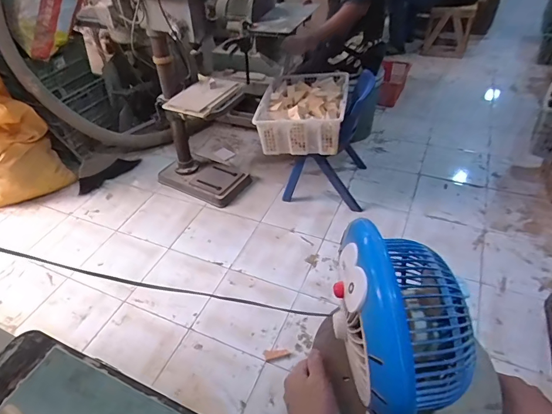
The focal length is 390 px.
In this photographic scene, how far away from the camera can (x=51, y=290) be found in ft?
4.91

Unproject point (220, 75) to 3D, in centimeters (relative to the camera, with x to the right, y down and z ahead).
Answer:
(-33.0, -77.0, 225.1)

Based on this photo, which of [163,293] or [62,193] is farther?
[62,193]

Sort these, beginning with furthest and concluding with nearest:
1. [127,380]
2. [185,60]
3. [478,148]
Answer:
1. [478,148]
2. [185,60]
3. [127,380]

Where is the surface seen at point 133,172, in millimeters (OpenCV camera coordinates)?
(-811, -195, 2141)

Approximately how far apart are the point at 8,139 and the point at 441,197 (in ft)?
6.74

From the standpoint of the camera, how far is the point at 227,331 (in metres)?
1.35

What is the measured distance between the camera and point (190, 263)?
1.59 meters

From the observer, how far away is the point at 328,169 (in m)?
1.68

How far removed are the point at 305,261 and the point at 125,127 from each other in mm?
1561

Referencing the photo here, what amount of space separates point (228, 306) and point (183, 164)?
2.928 feet

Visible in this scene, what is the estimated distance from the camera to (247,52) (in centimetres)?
211.0

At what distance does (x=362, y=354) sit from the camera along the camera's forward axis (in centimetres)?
43.4

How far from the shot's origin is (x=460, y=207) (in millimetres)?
1767

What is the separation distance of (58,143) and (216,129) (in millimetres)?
888

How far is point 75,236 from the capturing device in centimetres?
175.9

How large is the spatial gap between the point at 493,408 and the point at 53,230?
185.2 cm

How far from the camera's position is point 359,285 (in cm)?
41.8

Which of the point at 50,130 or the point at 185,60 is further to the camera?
the point at 50,130

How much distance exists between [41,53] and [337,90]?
1.49 meters

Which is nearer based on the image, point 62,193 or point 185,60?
point 185,60

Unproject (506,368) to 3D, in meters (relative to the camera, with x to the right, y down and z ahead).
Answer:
(0.707, 0.499, 1.250)

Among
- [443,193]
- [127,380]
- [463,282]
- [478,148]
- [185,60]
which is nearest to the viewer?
[127,380]
